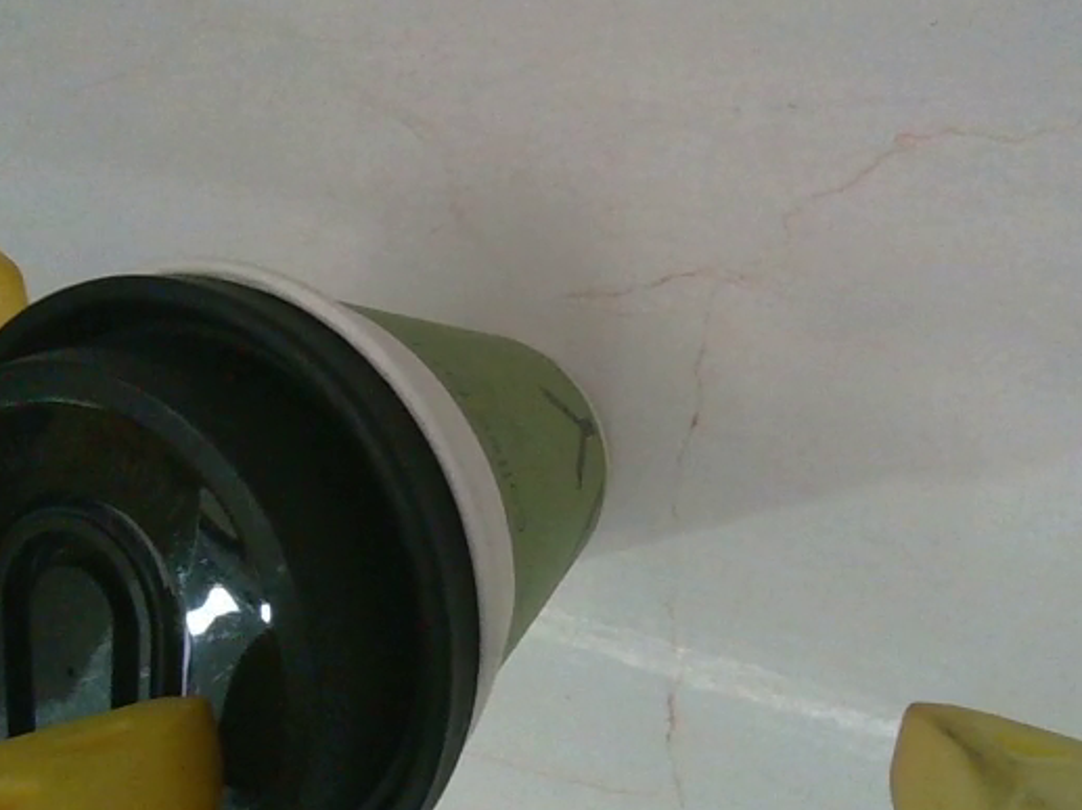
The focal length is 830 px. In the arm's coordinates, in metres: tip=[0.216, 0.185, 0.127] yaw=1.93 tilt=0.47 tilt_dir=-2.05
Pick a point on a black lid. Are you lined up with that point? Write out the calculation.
Black lid: at (199, 505)
Spot straight below the gripper: (706, 531)
Gap right in the picture ≈ -0.037 m
Gap up in the picture ≈ 0.028 m
Picture right, in the arm's axes = (cos(yaw), sin(yaw)) = (cos(1.93), sin(1.93)) = (-0.352, 0.936)
Picture up, in the arm's axes = (-sin(yaw), cos(yaw)) = (-0.936, -0.352)
Move = gap right × picture right + gap up × picture up = -0.037 × (-0.352, 0.936) + 0.028 × (-0.936, -0.352) = (-0.013, -0.044) m
Target = tip + move = (0.216, 0.185) + (-0.013, -0.044) = (0.203, 0.141) m
Distance to move = √((-0.013)² + (-0.044)²) = 0.046 m
Lined up (within 0.02 m)? 0.046 ≥ 0.02, so no
